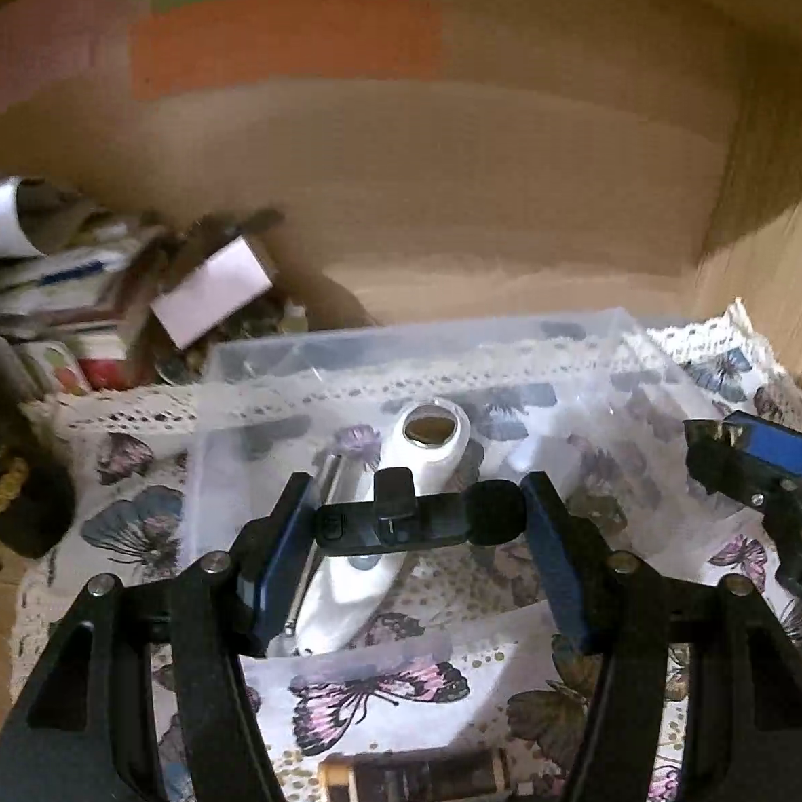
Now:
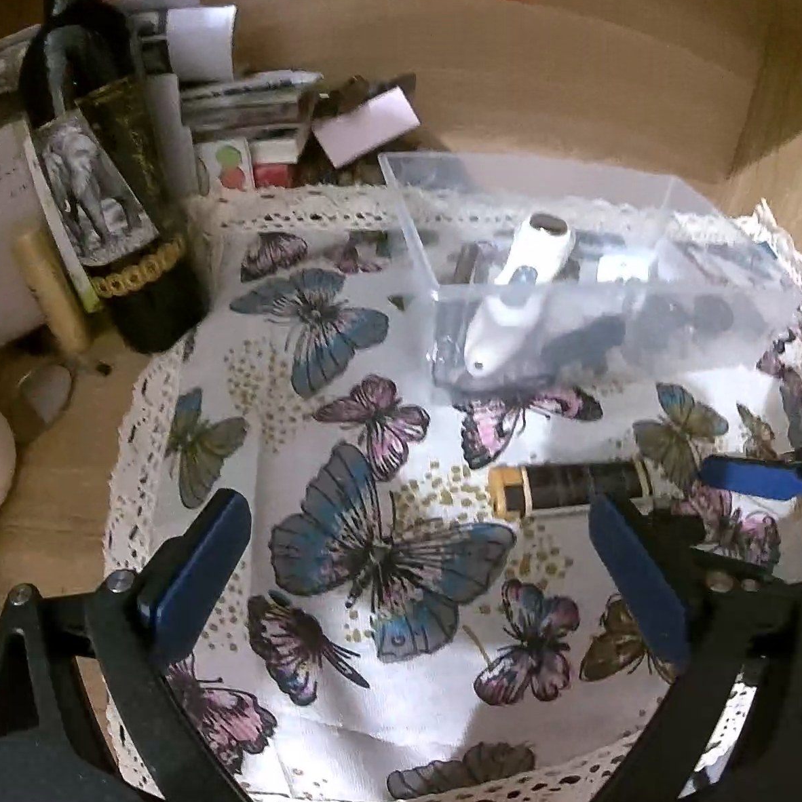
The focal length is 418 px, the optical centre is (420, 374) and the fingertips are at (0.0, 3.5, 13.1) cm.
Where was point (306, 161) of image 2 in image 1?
[152, 341]
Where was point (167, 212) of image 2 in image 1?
out of view
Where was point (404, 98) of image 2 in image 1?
[251, 252]
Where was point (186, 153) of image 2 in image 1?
[9, 359]
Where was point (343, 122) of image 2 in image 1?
[180, 296]
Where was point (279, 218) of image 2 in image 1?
[124, 417]
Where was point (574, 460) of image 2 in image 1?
[424, 748]
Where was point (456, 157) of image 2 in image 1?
[312, 338]
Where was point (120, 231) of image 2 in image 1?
out of view
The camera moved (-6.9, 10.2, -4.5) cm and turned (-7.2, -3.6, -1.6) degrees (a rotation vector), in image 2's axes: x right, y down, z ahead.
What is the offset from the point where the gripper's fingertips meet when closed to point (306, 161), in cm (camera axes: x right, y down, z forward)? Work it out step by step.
Match in image 1: (152, 341)
Lens distortion: too large to triangulate
Estimated depth ≈ 26.0 cm
Right of the camera ≈ -8.1 cm
Down from the camera ≈ -15.1 cm
Offset = (right, down, depth) - fingertips = (-8.1, -15.1, 26.0) - (0.0, 3.5, 13.1) = (-8.1, -18.6, 12.9) cm
Between the fingers? no
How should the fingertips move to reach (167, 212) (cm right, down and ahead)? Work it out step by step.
Match in image 1: out of view, so can't triangulate
Estimated depth ≈ 18.8 cm
Right of the camera ≈ -14.0 cm
Down from the camera ≈ -9.0 cm
Offset = (right, down, depth) - fingertips = (-14.0, -9.0, 18.8) - (0.0, 3.5, 13.1) = (-14.0, -12.5, 5.7) cm
Between the fingers? no
